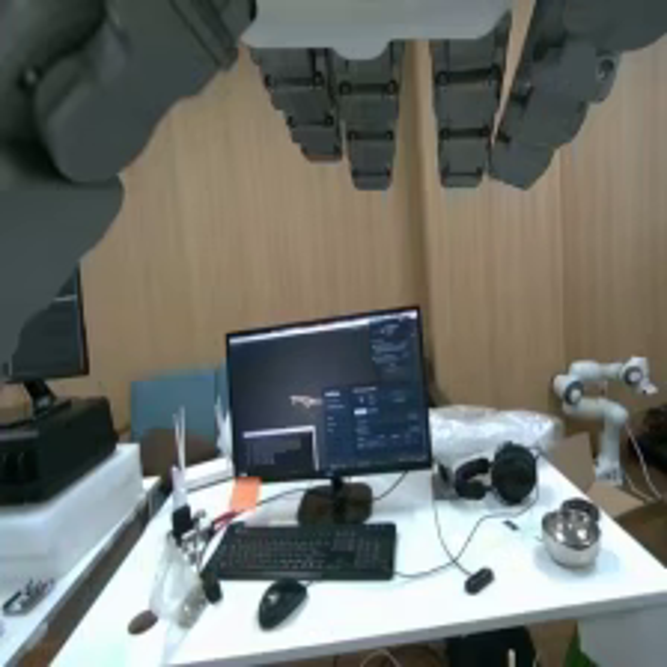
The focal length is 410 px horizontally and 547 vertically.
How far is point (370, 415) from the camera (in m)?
1.099
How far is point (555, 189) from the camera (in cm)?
250.9
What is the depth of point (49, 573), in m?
0.996
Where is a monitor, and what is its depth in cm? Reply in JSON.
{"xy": [346, 397], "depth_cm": 110.9}
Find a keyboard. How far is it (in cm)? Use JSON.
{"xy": [367, 552], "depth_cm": 93.6}
